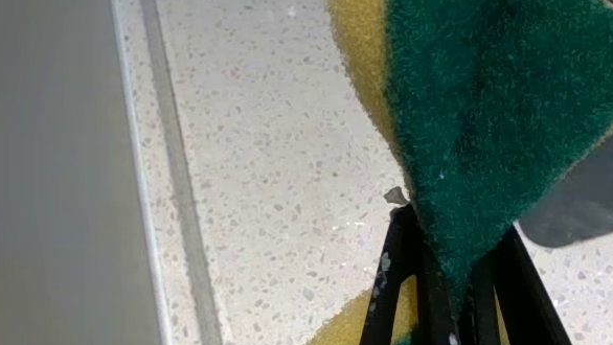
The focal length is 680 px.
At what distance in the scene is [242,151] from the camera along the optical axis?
0.379 m

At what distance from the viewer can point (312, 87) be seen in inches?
15.88

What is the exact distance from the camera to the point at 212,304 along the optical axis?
32.7 cm

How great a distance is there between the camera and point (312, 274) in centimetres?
33.2

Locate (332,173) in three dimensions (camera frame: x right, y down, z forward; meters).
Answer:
(0.014, 0.001, 0.366)

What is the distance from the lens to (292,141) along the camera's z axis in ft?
1.248

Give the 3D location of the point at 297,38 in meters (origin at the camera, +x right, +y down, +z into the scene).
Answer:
(-0.004, -0.080, 0.426)

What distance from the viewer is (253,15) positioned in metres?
0.440

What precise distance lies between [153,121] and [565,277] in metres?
0.231

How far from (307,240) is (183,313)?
6.9 cm

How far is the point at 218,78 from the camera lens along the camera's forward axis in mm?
410

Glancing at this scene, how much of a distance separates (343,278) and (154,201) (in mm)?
103

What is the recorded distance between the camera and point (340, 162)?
0.371 metres

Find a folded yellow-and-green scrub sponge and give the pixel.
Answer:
(492, 85)
